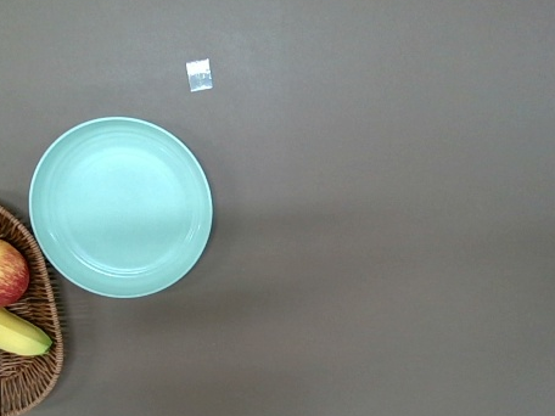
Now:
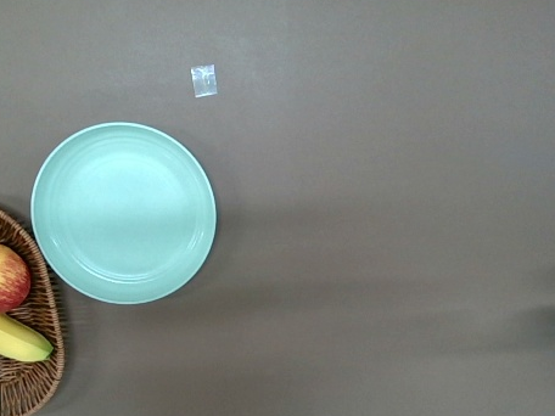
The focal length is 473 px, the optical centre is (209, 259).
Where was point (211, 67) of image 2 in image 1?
[206, 61]
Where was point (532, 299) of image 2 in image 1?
[529, 291]
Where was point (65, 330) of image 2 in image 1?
[64, 324]
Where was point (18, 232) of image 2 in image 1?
[17, 227]
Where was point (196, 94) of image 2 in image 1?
[191, 88]
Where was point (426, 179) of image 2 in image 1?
[421, 171]
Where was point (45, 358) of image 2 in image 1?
[44, 352]
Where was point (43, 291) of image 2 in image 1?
[41, 285]
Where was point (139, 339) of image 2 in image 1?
[137, 333]
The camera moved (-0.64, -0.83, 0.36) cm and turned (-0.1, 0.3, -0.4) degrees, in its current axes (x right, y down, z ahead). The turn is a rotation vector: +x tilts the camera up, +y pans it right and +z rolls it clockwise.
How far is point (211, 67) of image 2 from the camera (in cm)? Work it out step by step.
In image 1: (206, 61)
Lens distortion: small
With the camera's turn undone = (206, 61) rotated by (0.1, -0.3, 0.4) degrees = (205, 60)
Disparity in y = 60 − 67 = -7 px, too small to triangulate
Depth ≈ 48.9 cm
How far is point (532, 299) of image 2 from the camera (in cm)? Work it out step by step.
In image 1: (529, 291)
Lens distortion: small
With the camera's turn undone = (529, 291) rotated by (0.1, -0.3, 0.4) degrees = (525, 292)
Disparity in x = 525 − 532 = -7 px, too small to triangulate
Depth ≈ 56.1 cm
